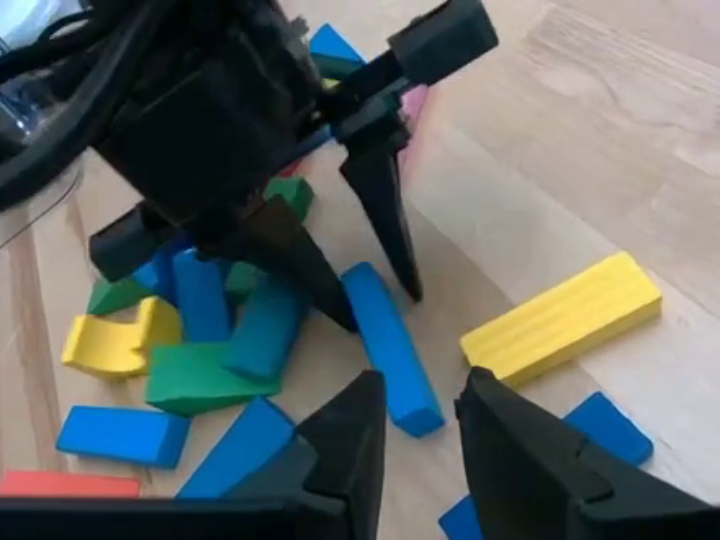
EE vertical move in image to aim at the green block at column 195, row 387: Down.
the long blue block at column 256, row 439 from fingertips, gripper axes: Left by 6.4 centimeters, down by 8.3 centimeters, forward by 9.7 centimeters.
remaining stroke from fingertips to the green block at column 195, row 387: 12.5 centimeters.
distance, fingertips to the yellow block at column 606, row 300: 11.2 centimeters.
